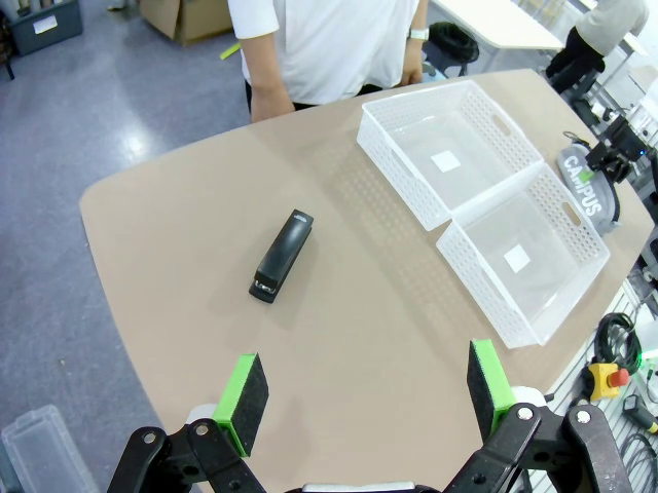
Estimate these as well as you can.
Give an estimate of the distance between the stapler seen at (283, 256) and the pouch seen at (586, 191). Around 0.666 m.
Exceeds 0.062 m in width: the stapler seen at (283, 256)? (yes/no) No.
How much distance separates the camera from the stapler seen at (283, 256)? Around 0.420 m.
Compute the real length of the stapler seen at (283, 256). Around 0.120 m.
